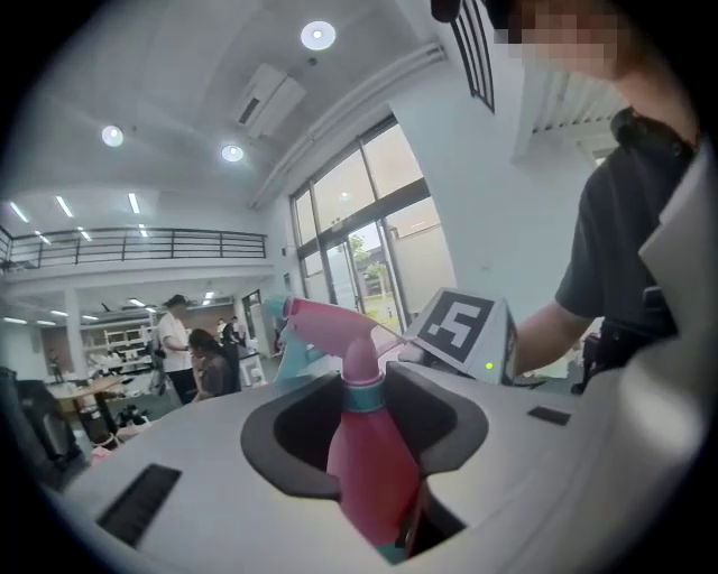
1. Give the depth of the teal collar near (362, 396) relative to the camera.
9 centimetres
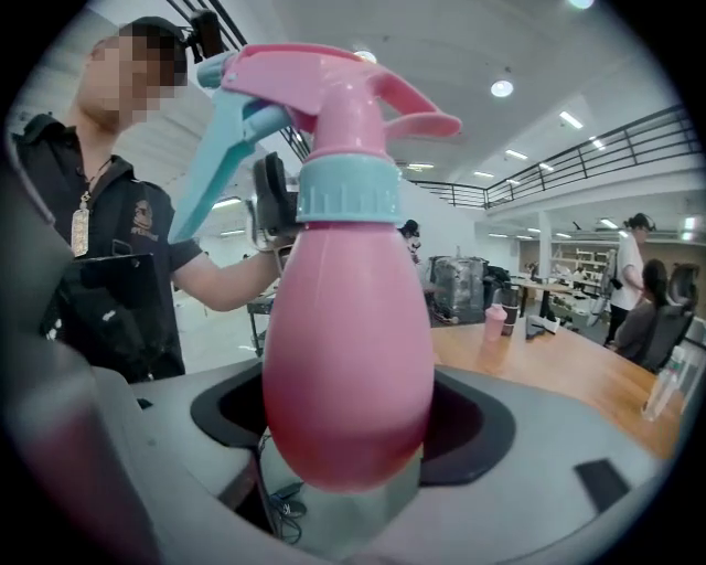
2. Give the depth of the surface at (233, 280) relative to the camera.
31 centimetres
